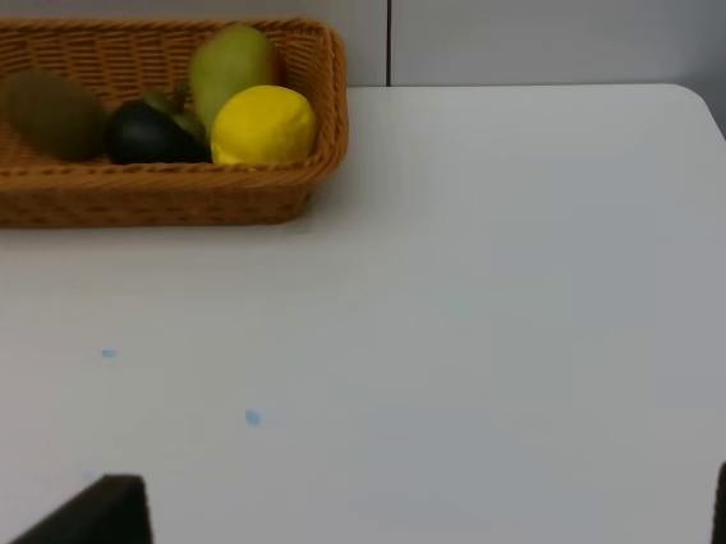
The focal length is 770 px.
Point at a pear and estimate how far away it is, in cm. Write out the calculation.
Location: (239, 60)
Opposite edges: (193, 96), (272, 43)
Span in the image = sqrt((272 - 193)^2 + (96 - 43)^2) = 95 px
Actual span ≈ 6.9 cm
Distance from the camera = focal length * actual span / span in the image = 770 * 6.9 / 95 = 55.9 cm
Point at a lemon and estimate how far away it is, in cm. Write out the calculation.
Location: (265, 124)
Opposite edges: (213, 125), (315, 123)
Span in the image = sqrt((315 - 213)^2 + (125 - 123)^2) = 102 px
Actual span ≈ 6.8 cm
Distance from the camera = focal length * actual span / span in the image = 770 * 6.8 / 102 = 51.3 cm
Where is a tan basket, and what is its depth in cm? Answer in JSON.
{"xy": [118, 58], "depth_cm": 60.9}
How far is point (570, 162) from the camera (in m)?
0.61
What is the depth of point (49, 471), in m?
0.41
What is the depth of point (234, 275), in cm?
51.1
